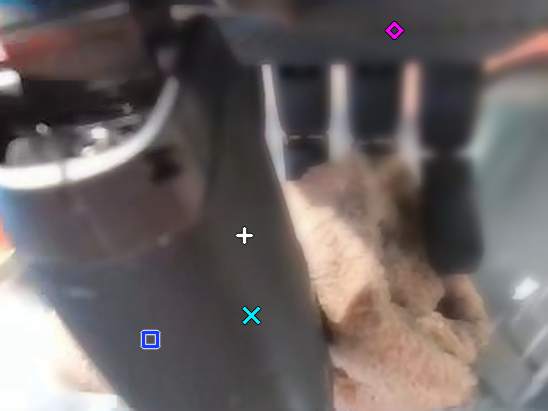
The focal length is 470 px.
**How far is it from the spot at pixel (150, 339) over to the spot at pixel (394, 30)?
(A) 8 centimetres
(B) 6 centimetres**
(B) 6 centimetres

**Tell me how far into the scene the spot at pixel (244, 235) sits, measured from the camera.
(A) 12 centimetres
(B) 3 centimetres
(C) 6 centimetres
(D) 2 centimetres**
(C) 6 centimetres

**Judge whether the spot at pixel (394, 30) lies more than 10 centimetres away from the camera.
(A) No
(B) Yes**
(A) No

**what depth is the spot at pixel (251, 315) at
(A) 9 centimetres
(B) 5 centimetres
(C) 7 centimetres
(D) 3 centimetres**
(C) 7 centimetres

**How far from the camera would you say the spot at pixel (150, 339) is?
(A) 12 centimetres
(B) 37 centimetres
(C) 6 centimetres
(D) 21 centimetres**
(C) 6 centimetres

